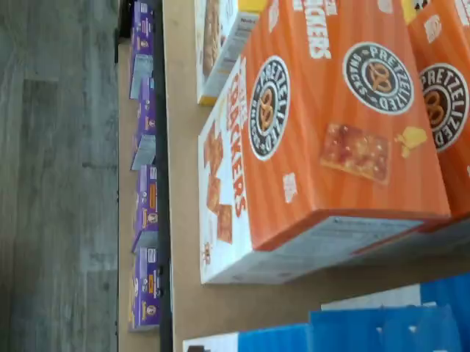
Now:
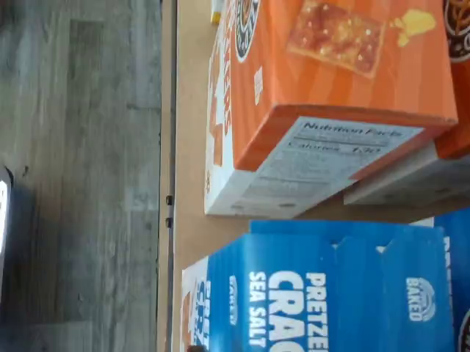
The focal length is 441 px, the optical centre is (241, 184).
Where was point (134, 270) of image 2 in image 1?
[92, 335]
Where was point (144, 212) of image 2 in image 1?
[101, 272]
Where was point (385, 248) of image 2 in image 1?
[416, 328]
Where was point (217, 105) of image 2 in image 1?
[220, 186]
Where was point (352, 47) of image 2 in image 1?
[369, 160]
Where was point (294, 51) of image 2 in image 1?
[325, 165]
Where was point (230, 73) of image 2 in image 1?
[243, 164]
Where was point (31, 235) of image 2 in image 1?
out of view
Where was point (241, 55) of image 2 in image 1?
[261, 154]
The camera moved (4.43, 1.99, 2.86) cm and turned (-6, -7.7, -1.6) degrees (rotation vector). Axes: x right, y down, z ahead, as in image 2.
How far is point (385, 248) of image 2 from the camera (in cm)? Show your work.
In image 1: (416, 328)
Lens distortion: small
With the camera's turn undone = (416, 328) rotated by (6, 7.7, 1.6) degrees = (479, 292)
Parallax in x = 479 - 385 = 94 px
Pixels from centre = 479 - 241 = 238 px
Depth = (focal length * move right - pixels from centre * move ahead) / parallax = (441 * 4.43 - 238 * 2.86) / 94 = (1953.63 - 680.68) / 94 = 1272.95 / 94 = 13.5 cm
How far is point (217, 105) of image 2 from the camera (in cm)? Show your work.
In image 1: (220, 186)
Lens distortion: small
With the camera's turn undone = (220, 186) rotated by (6, 7.7, 1.6) degrees = (280, 140)
Parallax in x = 280 - 217 = 63 px
Pixels from centre = 280 - 241 = 39 px
Depth = (focal length * move right - pixels from centre * move ahead) / parallax = (441 * 4.43 - 39 * 2.86) / 63 = (1953.63 - 111.54) / 63 = 1842.09 / 63 = 29.2 cm
